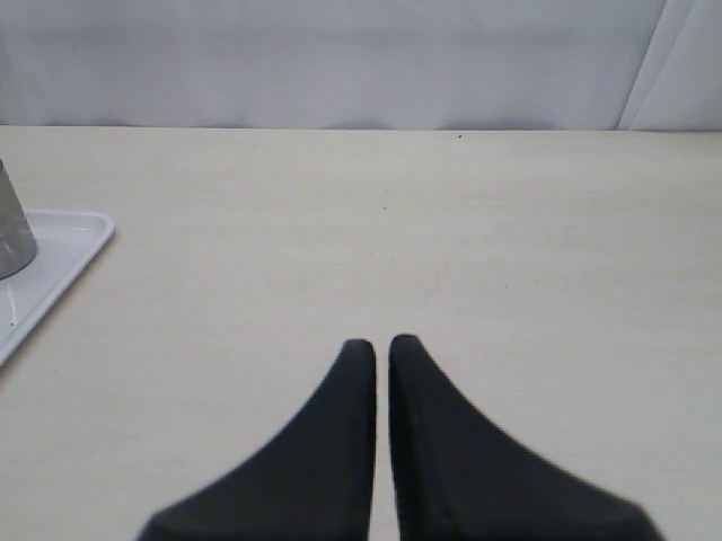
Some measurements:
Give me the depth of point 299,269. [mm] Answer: The z-distance from the camera to point 299,269 is 457 millimeters.
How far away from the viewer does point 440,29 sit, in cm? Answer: The estimated depth of point 440,29 from the camera is 63.6 centimeters.
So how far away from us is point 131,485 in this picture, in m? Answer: In camera coordinates, point 131,485 has a depth of 0.296 meters.
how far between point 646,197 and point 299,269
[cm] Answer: Point 646,197 and point 299,269 sit about 36.5 centimeters from each other.
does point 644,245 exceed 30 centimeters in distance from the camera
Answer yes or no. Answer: yes
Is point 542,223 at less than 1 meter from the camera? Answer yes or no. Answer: yes
